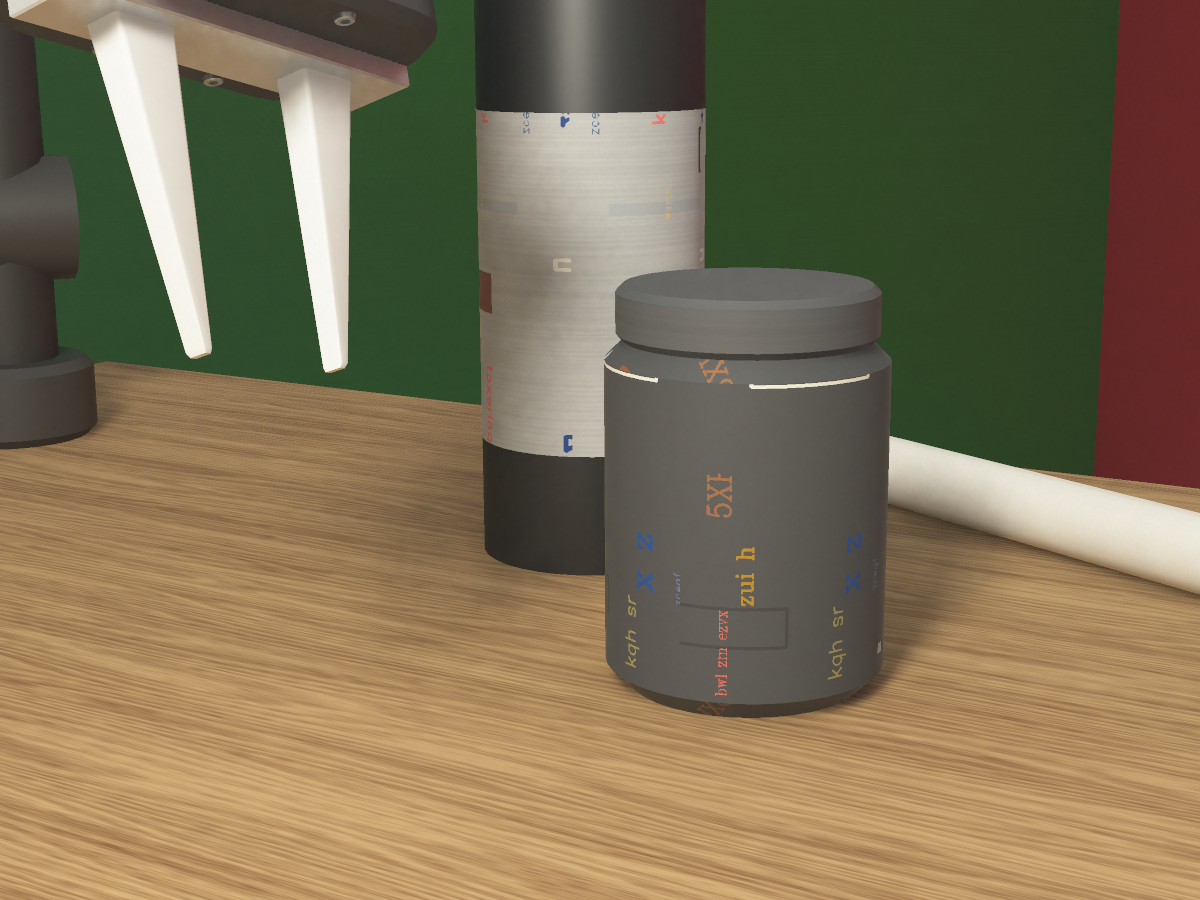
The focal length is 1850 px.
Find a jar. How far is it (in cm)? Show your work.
Pixel: (746, 489)
Edges: (748, 268), (748, 717)
Apparent size = 717 - 268 = 449 px
Physical size ≈ 12.2 cm
Distance = focal length × physical size / apparent size = 1850 × 12.2 / 449 = 50.3 cm
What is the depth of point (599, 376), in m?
0.59
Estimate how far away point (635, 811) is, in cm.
42.5
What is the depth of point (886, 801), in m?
0.43
